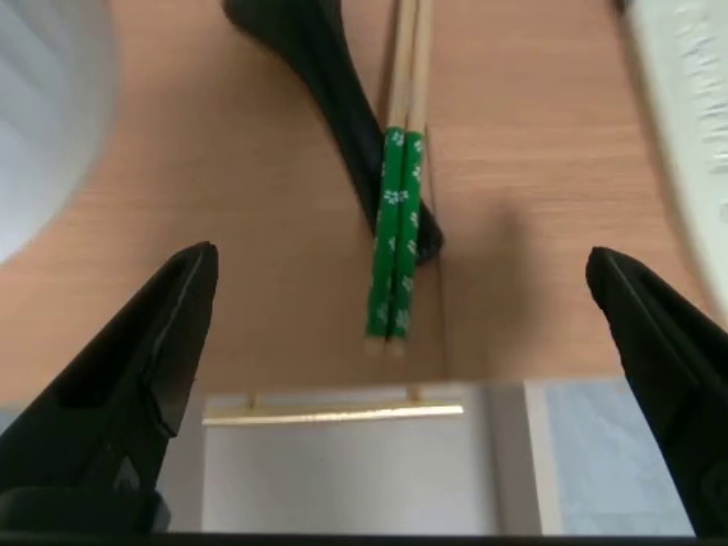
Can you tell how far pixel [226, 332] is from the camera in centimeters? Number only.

18.1

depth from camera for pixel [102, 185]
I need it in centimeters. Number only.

19.8

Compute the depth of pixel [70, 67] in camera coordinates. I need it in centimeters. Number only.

16.7

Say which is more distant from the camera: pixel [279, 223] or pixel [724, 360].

pixel [279, 223]

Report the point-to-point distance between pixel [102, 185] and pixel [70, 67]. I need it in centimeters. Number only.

4.7

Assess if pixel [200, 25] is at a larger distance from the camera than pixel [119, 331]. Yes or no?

Yes.

